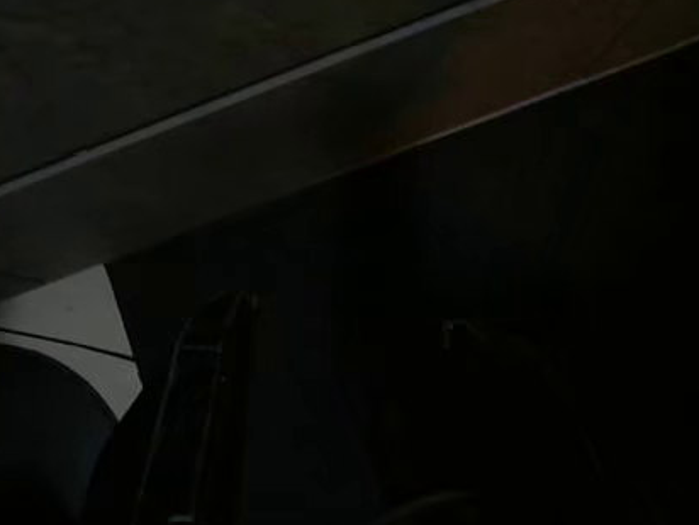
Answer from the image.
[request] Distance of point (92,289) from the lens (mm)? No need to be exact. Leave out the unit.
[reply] 656
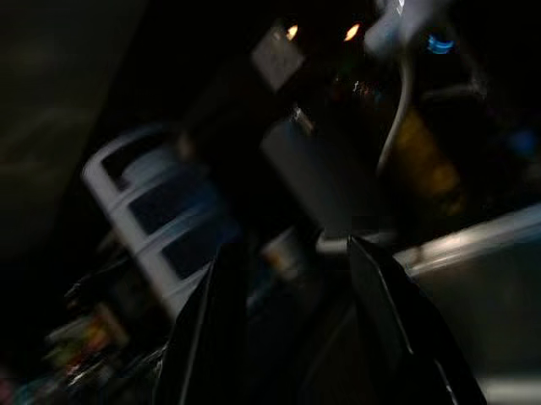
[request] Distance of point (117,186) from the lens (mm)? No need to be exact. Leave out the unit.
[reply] 659
